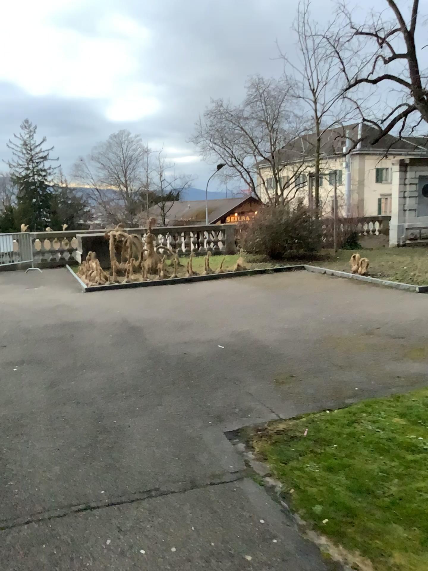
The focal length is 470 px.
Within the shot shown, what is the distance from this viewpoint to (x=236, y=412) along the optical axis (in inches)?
137

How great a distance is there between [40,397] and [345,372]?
2.58 metres

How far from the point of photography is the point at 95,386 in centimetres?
401

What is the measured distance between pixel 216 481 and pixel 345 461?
76 centimetres

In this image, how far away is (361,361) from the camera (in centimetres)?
443

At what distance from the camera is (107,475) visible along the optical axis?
8.82 feet

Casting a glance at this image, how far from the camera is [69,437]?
313cm

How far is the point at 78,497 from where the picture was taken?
249cm

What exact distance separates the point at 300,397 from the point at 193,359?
1311mm

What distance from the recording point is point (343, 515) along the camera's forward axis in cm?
227

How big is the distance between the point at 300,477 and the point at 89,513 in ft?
3.71

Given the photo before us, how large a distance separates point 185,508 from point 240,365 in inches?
83.8

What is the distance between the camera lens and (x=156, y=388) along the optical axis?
12.9 feet

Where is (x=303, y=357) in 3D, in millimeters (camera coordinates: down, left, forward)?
(758, -880, 4637)

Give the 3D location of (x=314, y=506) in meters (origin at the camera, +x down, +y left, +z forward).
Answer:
(1.13, -0.50, 2.36)

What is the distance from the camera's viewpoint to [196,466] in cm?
277

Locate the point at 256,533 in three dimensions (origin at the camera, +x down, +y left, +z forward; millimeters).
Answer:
(1180, -201, 2207)
